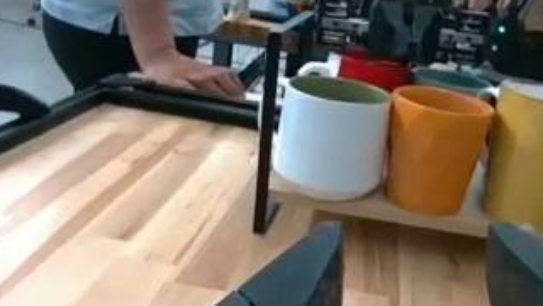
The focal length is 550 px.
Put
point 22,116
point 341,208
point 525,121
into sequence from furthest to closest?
point 22,116
point 341,208
point 525,121

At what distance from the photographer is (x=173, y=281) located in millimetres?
429

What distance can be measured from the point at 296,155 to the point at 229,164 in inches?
7.73

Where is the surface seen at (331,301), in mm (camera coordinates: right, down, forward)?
(10, 24, 88)

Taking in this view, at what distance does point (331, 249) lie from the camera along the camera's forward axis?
0.300ft

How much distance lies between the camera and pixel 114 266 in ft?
1.45

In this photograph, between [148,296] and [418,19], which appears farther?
[418,19]

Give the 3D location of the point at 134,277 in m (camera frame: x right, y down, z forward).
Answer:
(-0.098, 0.092, 0.431)

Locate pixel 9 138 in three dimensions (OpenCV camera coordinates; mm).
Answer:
(-270, -15, 634)

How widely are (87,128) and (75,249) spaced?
29.1cm

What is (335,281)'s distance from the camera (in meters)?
0.09

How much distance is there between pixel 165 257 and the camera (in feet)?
1.51

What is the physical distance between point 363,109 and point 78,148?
1.175ft

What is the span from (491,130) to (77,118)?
1.710ft

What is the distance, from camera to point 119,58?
3.973 feet

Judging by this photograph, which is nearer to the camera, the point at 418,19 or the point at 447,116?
the point at 447,116

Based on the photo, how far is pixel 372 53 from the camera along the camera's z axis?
1.815ft

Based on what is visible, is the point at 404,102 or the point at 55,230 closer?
the point at 404,102

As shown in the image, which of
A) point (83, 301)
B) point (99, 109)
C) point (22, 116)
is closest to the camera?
point (83, 301)

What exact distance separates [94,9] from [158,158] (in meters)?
0.63

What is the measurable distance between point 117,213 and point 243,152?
21.3 centimetres

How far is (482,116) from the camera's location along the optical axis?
436 millimetres

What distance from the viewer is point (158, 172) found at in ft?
2.01
